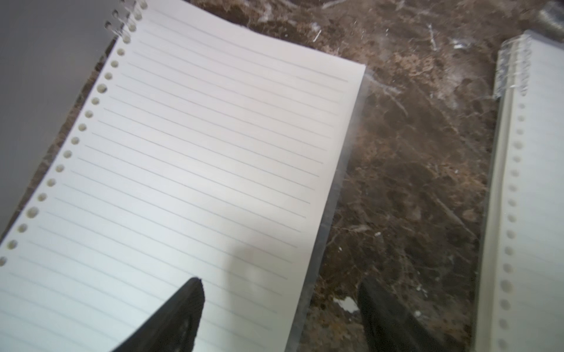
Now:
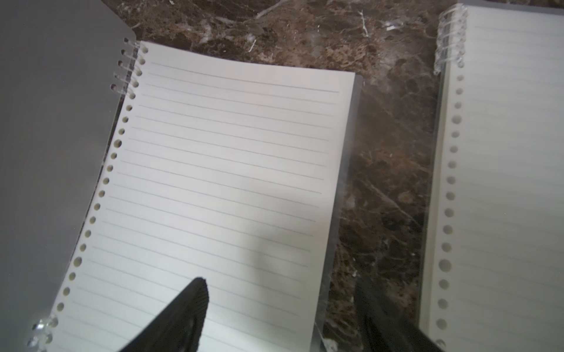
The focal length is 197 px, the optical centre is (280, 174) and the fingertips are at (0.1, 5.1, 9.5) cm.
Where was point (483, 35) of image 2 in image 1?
[545, 69]
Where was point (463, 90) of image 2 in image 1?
[525, 118]
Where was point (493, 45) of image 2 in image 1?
[553, 80]
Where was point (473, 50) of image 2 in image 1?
[536, 82]
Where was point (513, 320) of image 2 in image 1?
out of view
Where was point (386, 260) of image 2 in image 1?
[450, 276]
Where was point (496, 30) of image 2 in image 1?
[555, 67]
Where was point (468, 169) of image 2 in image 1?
[529, 194]
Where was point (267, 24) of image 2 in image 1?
[333, 16]
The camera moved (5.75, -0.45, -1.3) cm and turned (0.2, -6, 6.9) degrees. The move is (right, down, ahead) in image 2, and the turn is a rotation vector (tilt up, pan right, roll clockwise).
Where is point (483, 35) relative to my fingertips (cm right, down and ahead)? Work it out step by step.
Same point in image 1: (545, 69)
Lens distortion: small
Without the rotation = (545, 69) rotated by (-0.2, 6, -6.9) degrees = (594, 15)
Parallax in x = 594 - 483 = 111 px
Pixels from centre = 594 - 280 = 314 px
Depth = (focal length * move right - pixels from centre * move ahead) / parallax = (197 * 5.75 - 314 * (-1.3)) / 111 = (1132.75 - (-408.2)) / 111 = 1540.95 / 111 = 13.9 cm
Right of the camera ~ 14.4 cm
Down from the camera ~ -9.2 cm
From the fingertips = (right, down, depth) - fingertips = (14.4, -9.2, 13.9) - (0.1, 5.1, 9.5) = (14.3, -14.3, 4.4) cm
Between the fingers? no
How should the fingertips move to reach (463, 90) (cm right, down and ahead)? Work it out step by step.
Same point in image 1: (525, 118)
Lens distortion: small
Without the rotation = (525, 118) rotated by (-0.2, 6, -6.9) degrees = (575, 75)
Parallax in x = 575 - 463 = 112 px
Pixels from centre = 575 - 280 = 295 px
Depth = (focal length * move right - pixels from centre * move ahead) / parallax = (197 * 5.75 - 295 * (-1.3)) / 112 = (1132.75 - (-383.5)) / 112 = 1516.25 / 112 = 13.5 cm
Right of the camera ~ 12.6 cm
Down from the camera ~ -5.4 cm
From the fingertips = (right, down, depth) - fingertips = (12.6, -5.4, 13.5) - (0.1, 5.1, 9.5) = (12.5, -10.5, 4.0) cm
Between the fingers? no
